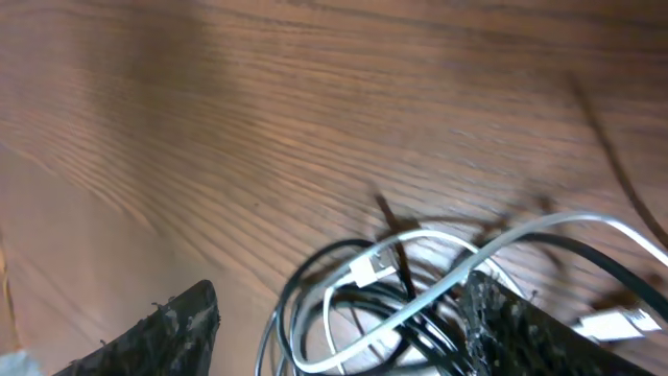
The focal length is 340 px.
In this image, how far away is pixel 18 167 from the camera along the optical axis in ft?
1.703

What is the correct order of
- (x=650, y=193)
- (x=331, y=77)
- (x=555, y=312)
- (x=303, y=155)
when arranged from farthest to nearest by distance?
(x=303, y=155)
(x=331, y=77)
(x=555, y=312)
(x=650, y=193)

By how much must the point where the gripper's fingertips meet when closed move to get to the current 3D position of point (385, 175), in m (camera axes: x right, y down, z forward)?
(0.031, -0.041, 0.095)

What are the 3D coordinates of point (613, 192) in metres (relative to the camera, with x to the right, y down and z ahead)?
(0.115, 0.003, 0.137)

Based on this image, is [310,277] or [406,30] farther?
[310,277]

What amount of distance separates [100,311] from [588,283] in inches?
20.74

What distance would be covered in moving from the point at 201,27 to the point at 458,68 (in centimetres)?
18.9

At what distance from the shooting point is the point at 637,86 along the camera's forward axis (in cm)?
12.8

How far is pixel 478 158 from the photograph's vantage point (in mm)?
162

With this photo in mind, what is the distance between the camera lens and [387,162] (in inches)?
7.42

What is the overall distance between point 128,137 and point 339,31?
249mm

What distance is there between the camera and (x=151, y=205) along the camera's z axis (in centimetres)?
32.9

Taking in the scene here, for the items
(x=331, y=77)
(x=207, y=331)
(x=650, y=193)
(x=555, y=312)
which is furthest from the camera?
(x=331, y=77)

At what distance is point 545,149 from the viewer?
147mm

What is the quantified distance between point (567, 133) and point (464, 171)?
45mm

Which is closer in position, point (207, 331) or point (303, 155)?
point (207, 331)

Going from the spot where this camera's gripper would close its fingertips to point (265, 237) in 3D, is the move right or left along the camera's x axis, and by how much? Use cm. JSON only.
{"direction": "left", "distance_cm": 4.8}

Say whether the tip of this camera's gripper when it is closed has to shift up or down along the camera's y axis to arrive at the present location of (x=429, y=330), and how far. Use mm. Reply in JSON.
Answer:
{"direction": "down", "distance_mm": 45}

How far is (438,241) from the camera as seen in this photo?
0.180 meters

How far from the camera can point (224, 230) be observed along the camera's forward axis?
0.902 ft

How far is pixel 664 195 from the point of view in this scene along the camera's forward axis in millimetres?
129

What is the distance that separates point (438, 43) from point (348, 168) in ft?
0.270

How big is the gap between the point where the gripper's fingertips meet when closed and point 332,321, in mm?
147

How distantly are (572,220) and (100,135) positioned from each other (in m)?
0.418

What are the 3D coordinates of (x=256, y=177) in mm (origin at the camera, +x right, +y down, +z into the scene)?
(-54, -7, 245)

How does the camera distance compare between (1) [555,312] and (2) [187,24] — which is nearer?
(1) [555,312]

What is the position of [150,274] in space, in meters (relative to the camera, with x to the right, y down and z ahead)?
(-0.189, 0.092, 0.353)
